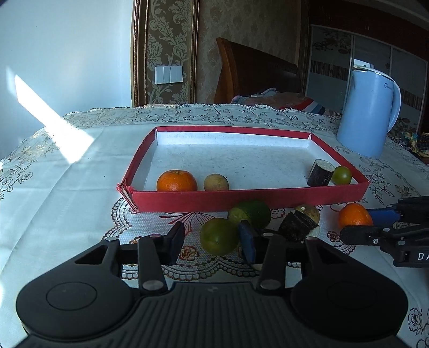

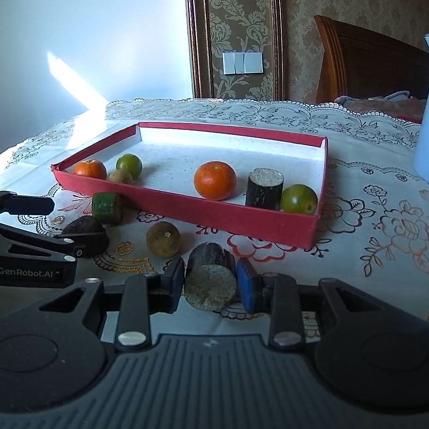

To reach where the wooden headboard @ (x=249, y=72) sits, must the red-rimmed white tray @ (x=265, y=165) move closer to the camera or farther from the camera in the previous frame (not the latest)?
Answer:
farther
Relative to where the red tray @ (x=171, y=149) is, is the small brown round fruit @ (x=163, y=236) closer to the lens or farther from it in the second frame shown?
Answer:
closer
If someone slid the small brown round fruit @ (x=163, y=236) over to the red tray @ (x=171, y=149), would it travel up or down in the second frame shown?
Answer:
up
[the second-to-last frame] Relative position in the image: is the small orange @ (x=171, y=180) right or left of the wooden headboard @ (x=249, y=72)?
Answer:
left
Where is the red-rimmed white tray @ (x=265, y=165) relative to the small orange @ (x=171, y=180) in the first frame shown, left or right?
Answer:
right
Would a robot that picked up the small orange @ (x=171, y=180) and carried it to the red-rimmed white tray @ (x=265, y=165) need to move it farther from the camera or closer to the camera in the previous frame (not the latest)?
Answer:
farther
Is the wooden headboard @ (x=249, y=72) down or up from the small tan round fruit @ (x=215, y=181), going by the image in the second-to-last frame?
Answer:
up
